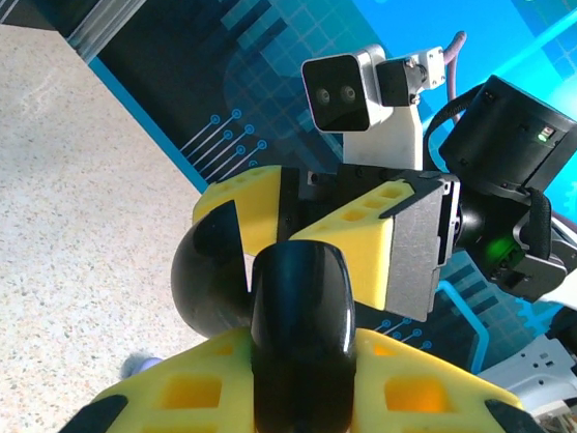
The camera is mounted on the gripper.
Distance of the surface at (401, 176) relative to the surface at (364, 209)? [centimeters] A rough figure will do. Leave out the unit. 4
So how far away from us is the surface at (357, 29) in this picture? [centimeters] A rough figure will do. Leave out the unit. 66
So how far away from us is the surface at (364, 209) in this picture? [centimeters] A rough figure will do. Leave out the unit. 16
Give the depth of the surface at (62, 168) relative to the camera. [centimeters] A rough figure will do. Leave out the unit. 50
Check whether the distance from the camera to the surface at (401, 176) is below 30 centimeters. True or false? true
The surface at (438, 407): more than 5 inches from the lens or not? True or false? false
